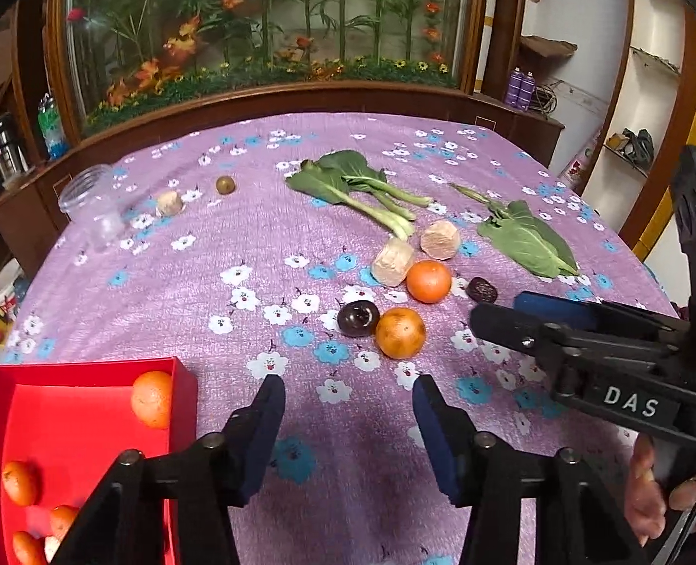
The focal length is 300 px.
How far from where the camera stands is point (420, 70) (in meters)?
1.093

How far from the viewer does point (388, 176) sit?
1.245 feet

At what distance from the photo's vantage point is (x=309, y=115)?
0.525m

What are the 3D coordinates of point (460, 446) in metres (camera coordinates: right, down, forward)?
(0.032, 0.046, 0.071)

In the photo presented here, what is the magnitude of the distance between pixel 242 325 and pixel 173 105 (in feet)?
3.924

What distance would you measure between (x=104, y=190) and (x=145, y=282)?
0.432 ft

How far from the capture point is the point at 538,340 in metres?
0.107

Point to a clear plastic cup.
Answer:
(91, 204)

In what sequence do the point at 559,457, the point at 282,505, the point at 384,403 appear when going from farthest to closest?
the point at 384,403
the point at 282,505
the point at 559,457

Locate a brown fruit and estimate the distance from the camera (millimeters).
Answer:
(224, 184), 331 millimeters

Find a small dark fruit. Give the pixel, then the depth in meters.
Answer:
(481, 289), 0.226 meters

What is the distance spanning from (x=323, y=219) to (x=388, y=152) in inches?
8.73

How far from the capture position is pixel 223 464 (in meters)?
0.066

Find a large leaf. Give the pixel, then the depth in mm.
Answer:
[527,240], 276 mm

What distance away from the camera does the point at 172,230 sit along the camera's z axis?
28.8 centimetres

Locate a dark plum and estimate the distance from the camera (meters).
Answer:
(358, 319), 0.194 meters

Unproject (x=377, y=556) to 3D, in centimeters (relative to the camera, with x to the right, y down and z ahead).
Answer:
(1.5, 14.2, 10.7)

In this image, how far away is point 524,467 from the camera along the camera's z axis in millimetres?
61

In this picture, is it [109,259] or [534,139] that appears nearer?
[109,259]

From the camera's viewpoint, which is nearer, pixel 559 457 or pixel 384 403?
pixel 559 457

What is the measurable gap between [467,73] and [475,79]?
4.9 cm

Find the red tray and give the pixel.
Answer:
(81, 402)

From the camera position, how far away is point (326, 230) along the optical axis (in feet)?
0.935
